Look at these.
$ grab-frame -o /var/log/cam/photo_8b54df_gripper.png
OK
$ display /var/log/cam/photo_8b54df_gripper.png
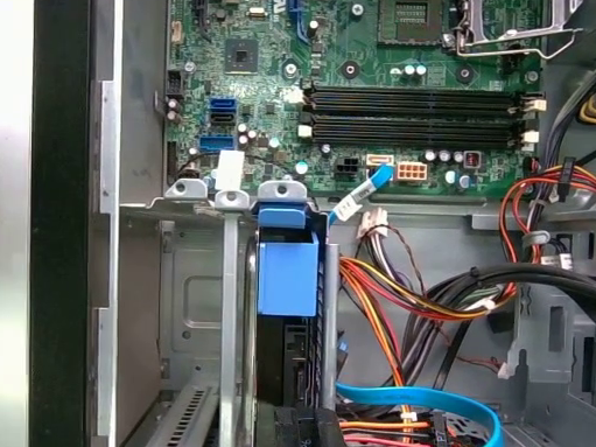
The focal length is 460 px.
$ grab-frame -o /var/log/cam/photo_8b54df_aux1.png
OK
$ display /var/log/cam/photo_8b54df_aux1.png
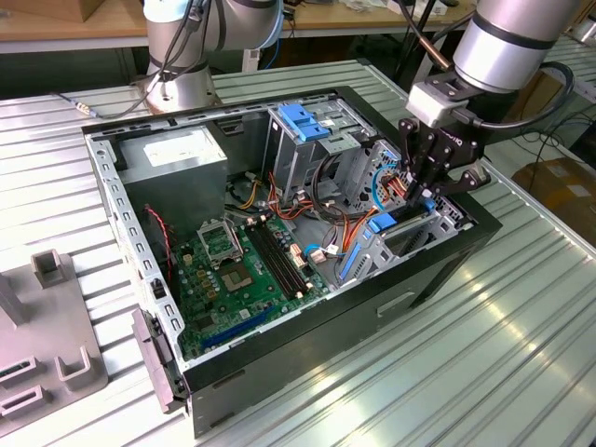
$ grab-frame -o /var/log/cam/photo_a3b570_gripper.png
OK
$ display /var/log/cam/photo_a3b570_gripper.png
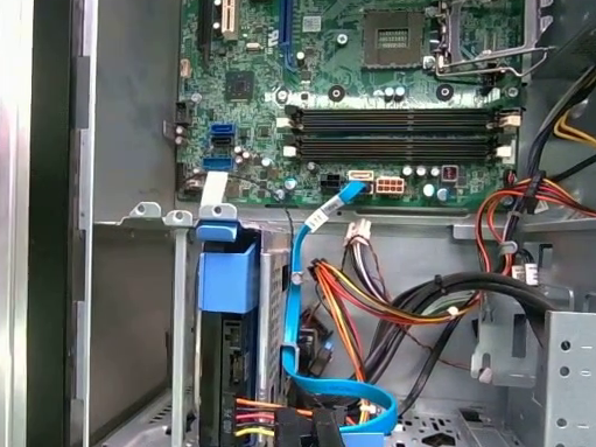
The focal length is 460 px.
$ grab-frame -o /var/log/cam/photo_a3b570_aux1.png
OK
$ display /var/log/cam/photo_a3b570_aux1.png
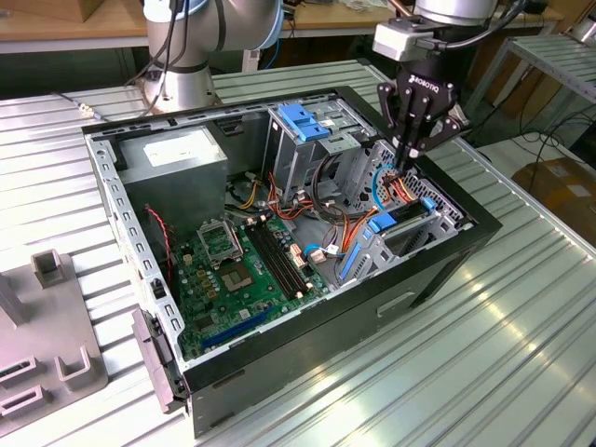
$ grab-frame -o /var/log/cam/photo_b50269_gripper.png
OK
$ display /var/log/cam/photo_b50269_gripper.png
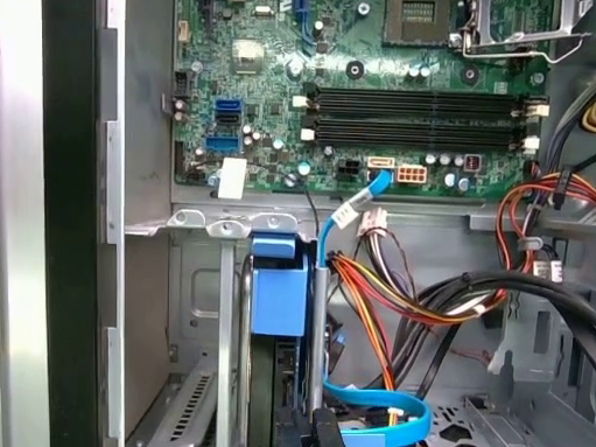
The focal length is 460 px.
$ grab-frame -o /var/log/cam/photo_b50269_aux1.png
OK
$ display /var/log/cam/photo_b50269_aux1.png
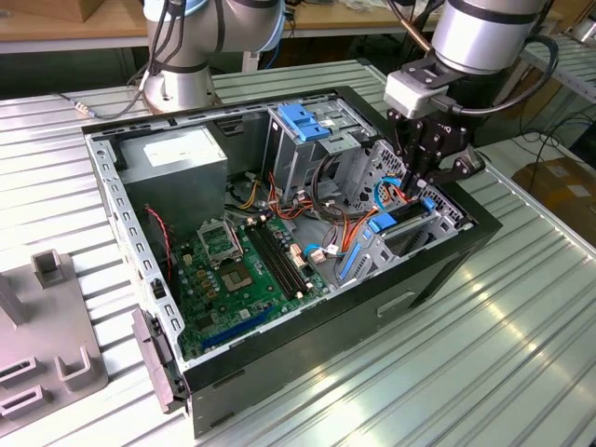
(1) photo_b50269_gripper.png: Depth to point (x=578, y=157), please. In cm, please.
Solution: Looking through the camera, point (x=578, y=157) is about 33 cm away.
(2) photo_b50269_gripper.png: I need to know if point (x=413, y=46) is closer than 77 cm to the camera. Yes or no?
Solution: yes
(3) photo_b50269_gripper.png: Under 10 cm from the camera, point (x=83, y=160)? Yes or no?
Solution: no
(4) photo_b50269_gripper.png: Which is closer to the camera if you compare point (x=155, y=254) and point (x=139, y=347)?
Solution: From the camera's viewpoint, the closer of point (x=155, y=254) and point (x=139, y=347) is point (x=139, y=347).
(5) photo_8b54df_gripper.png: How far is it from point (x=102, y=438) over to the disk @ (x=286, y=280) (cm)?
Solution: The segment joining point (x=102, y=438) and the disk @ (x=286, y=280) has a length of 8 cm.
